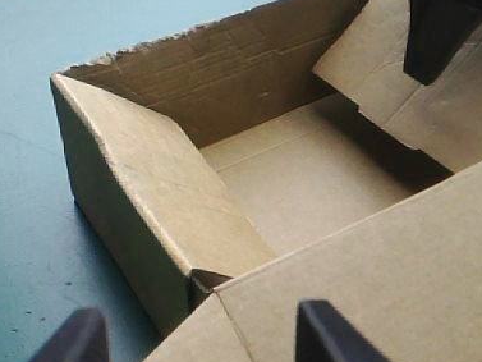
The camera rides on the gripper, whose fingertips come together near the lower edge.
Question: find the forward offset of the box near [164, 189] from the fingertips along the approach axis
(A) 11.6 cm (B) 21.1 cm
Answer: (B)

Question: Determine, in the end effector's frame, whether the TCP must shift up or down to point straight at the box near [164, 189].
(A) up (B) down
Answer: (B)

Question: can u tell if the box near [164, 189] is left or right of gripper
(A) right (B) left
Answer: (B)

